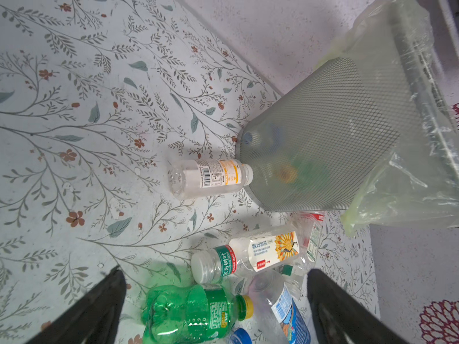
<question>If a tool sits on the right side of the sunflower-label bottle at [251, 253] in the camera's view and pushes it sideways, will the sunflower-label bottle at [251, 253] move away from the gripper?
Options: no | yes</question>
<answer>no</answer>
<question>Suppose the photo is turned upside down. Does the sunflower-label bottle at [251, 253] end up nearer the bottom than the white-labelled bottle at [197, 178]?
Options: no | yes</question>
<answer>no</answer>
